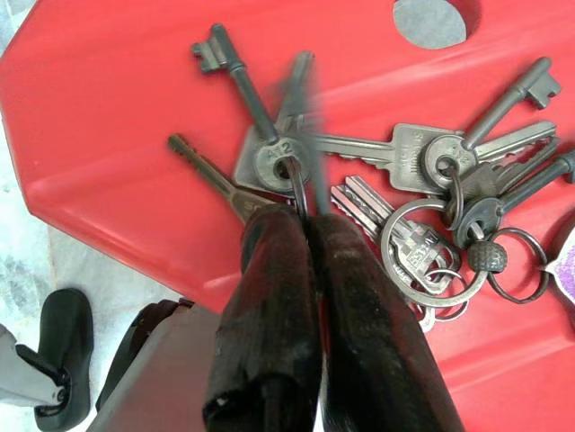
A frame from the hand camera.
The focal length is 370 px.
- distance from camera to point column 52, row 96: 119 mm
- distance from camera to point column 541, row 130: 123 mm
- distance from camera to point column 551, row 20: 132 mm
